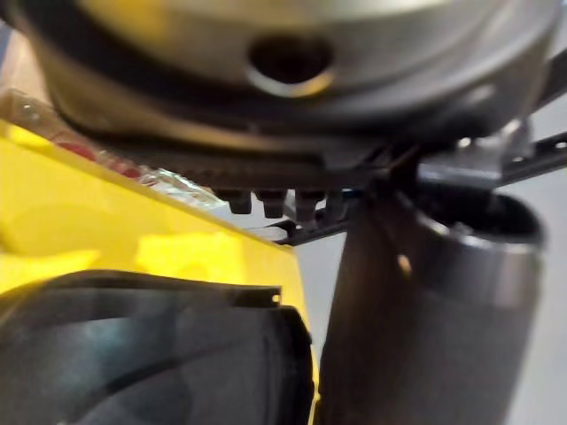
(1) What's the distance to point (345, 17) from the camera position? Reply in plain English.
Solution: Somewhere near 3.9 centimetres.
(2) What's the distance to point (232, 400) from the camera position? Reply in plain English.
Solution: Somewhere near 18.4 centimetres.
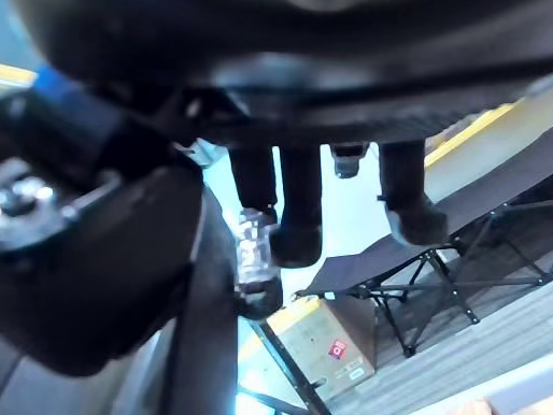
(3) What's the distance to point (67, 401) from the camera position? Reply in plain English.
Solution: Somewhere near 6.9 centimetres.
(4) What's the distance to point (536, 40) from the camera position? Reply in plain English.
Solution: Somewhere near 4.6 centimetres.
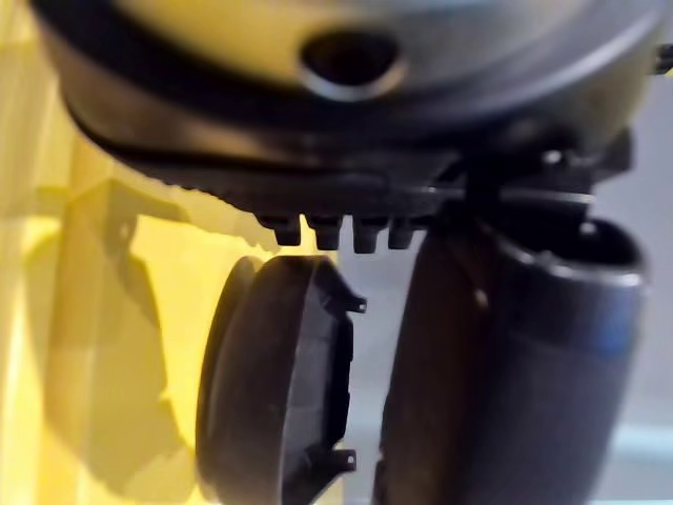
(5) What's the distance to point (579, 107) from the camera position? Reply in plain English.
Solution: Somewhere near 4.5 centimetres.
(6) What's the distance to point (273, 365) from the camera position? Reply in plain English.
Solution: Somewhere near 13.7 centimetres.
